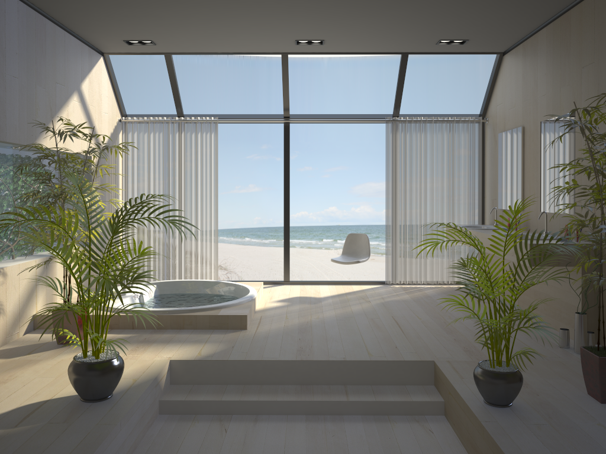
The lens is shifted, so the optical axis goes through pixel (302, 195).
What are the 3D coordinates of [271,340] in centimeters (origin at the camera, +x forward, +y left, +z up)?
(413, 25, -114)

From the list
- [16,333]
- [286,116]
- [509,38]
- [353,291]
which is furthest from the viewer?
[286,116]

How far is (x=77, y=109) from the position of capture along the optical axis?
5.32 meters

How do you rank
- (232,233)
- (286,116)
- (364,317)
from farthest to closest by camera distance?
(232,233) → (286,116) → (364,317)

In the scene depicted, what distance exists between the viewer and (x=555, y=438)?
97.5 inches

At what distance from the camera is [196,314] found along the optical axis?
447 centimetres

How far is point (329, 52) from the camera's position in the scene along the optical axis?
5943 mm

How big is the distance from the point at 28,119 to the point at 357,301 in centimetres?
360

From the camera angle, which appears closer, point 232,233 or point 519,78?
point 519,78

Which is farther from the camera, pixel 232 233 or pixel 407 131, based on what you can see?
pixel 232 233

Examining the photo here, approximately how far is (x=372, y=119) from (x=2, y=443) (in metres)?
5.08

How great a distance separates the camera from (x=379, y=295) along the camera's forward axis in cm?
594

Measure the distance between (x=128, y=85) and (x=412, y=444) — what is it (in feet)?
47.0

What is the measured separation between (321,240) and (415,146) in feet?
34.9

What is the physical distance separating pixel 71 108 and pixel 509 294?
15.8 feet

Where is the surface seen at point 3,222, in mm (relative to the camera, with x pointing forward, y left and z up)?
(4092, 2341, -211)

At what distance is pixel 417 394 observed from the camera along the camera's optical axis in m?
3.46

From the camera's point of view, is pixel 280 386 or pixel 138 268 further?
pixel 280 386

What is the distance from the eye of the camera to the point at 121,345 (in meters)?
3.99

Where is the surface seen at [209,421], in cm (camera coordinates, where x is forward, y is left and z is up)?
(327, 59, -141)

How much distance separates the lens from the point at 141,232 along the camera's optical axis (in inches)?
258

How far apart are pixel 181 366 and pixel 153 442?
681 mm

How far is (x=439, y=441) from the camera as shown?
3.01 m
